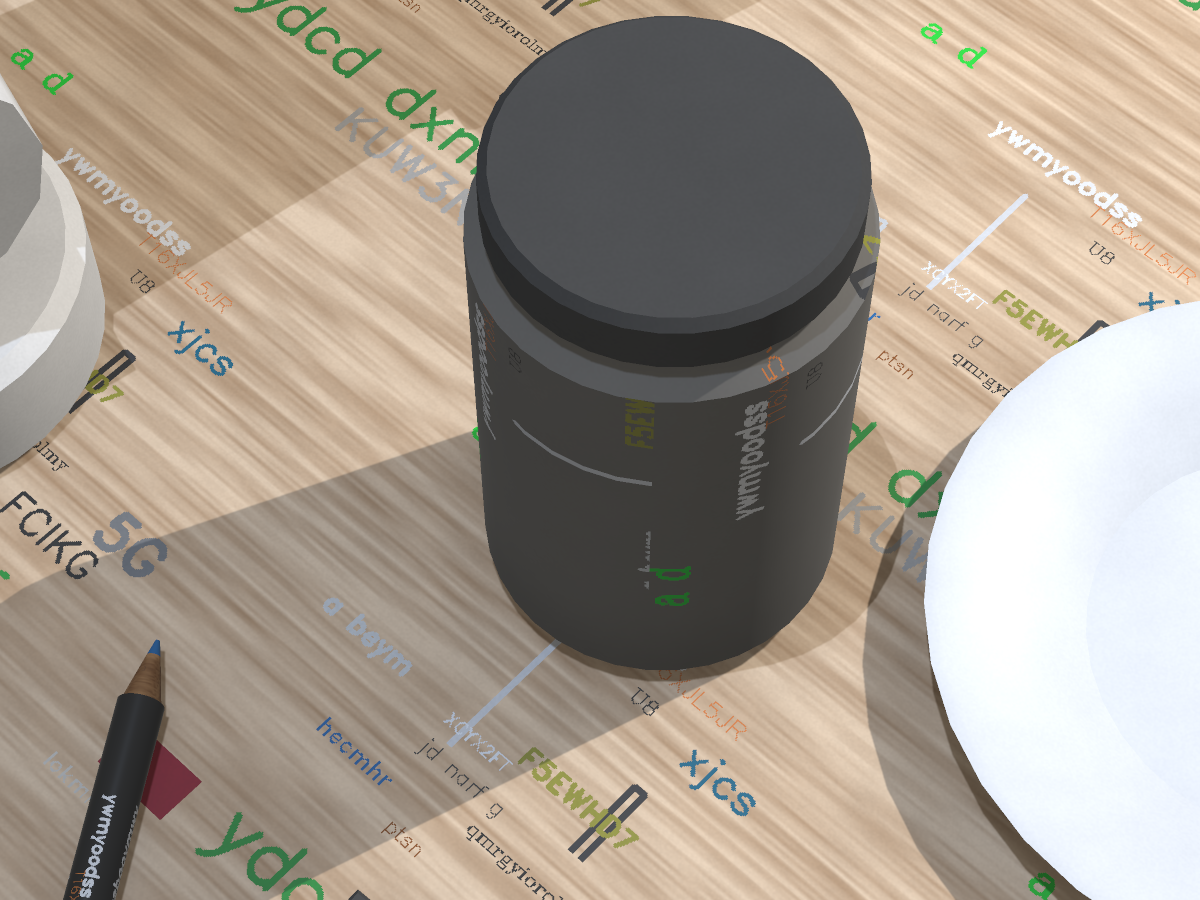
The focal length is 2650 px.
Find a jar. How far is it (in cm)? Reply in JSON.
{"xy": [667, 335], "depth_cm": 47.0}
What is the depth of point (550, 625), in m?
0.578
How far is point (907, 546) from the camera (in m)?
0.600
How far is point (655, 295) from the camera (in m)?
0.471
